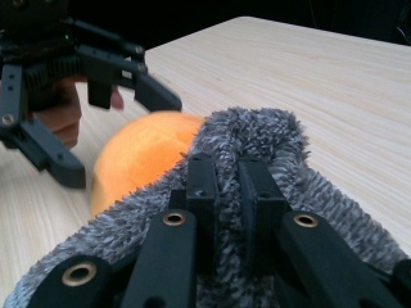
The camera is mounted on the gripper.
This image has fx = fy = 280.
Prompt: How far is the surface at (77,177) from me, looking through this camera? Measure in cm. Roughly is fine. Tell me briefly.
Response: Roughly 13 cm from the viewpoint.

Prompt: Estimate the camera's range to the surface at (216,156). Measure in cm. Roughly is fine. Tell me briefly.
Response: About 10 cm from the camera.

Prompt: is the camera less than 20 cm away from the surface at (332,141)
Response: no

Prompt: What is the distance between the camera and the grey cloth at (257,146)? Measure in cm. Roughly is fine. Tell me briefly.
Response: About 11 cm.

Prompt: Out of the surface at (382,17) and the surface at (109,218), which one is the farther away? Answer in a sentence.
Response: The surface at (382,17) sits farther back.

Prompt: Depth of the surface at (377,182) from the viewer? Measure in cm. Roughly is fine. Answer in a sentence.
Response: The camera is 24 cm from the surface at (377,182).

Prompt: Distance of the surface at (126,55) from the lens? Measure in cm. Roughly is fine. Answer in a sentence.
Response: Its depth is about 20 cm.

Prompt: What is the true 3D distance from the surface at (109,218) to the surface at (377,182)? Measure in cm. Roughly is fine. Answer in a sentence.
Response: The distance is about 24 cm.

